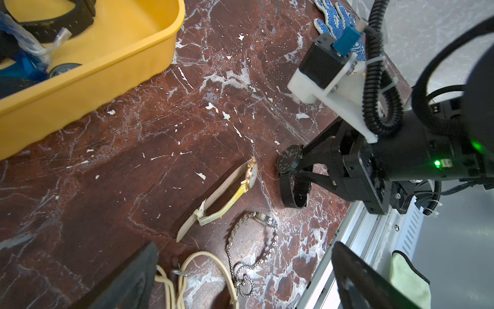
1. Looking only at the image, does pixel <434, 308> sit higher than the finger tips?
no
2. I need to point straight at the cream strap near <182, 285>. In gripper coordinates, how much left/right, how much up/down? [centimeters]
5.5cm left, then 7.6cm down
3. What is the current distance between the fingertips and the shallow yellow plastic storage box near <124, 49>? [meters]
approx. 0.169m
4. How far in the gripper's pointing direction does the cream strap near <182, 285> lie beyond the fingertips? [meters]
approx. 0.023m
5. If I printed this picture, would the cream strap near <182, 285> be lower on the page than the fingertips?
yes
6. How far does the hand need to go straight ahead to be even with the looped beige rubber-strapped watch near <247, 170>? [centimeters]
approx. 10.7cm
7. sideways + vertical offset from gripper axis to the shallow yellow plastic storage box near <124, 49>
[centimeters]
9.9cm left, then 9.5cm up
